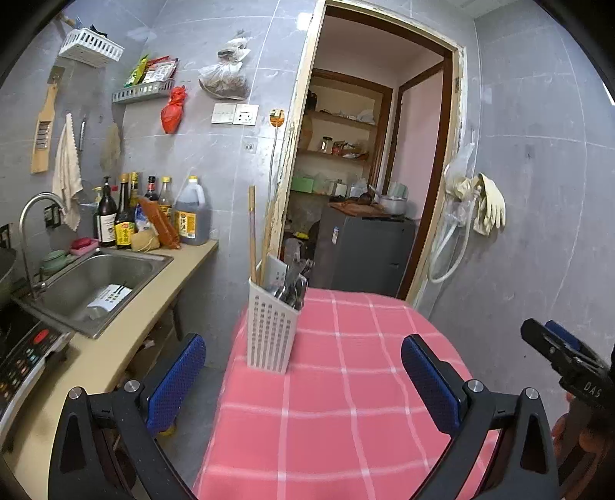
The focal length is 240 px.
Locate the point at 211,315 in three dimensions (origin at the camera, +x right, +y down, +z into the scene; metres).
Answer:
(-0.436, 0.222, 1.042)

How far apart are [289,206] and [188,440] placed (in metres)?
1.97

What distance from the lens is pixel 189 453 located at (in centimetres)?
67.5

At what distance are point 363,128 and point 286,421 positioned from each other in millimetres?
2366

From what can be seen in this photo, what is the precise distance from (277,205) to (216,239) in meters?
0.28

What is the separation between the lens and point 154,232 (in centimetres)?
69.3

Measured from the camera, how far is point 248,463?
0.679 feet

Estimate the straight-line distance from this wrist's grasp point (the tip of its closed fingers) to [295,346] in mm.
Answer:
338

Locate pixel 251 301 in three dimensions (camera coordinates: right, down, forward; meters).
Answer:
(-0.071, 0.045, 0.319)

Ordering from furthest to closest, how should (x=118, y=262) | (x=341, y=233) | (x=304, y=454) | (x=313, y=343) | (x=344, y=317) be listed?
(x=341, y=233) → (x=118, y=262) → (x=344, y=317) → (x=313, y=343) → (x=304, y=454)

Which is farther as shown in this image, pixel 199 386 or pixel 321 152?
pixel 321 152

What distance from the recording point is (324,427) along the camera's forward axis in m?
0.28

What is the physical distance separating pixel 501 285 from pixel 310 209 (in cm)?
172.0

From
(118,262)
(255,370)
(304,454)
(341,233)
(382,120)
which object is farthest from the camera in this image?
(382,120)

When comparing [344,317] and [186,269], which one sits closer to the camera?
[344,317]

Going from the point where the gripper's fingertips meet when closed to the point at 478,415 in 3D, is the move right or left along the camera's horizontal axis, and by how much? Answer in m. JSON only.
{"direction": "right", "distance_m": 0.056}

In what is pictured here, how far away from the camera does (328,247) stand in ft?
5.03

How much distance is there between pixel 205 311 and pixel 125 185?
2.173ft

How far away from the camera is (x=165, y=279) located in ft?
1.83

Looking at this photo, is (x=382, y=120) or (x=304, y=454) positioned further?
(x=382, y=120)

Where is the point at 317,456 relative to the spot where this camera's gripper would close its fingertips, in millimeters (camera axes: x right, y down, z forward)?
(18, 203, 100)

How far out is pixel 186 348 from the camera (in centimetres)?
9.1

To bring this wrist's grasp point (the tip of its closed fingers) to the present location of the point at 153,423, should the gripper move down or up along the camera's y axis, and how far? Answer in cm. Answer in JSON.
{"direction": "down", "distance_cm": 1.7}

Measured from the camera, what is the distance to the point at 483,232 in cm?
74.1

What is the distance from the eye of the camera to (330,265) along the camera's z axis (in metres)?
1.47

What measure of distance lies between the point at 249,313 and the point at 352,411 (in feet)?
0.72

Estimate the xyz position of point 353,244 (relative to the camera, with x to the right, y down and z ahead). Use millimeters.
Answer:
(284, -139, 1335)
